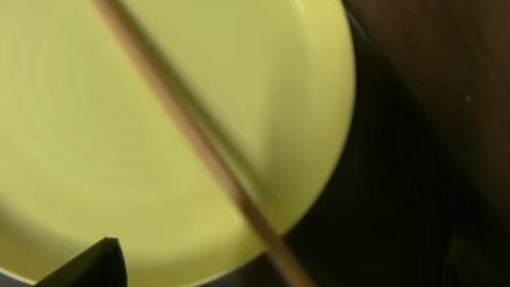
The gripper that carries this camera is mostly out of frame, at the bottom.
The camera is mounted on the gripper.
Q1. What forward distance along the gripper's axis separates the fingertips from the plate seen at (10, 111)? Report lengths in inches. Return JSON.
A1. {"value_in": 3.7}

Q2. In which direction and by how much should the end effector translate sideways to align with the plate? Report lengths in inches. Return JSON. Use signs: + is right.
A2. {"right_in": -4.2}

Q3. Along the tool's pointing axis, how far past the tip is the chopstick? Report lengths in inches. Return JSON.
A3. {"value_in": 4.2}

Q4. Does the end effector need a leftward or rightward shift to align with the chopstick? Return JSON.
A4. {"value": "left"}

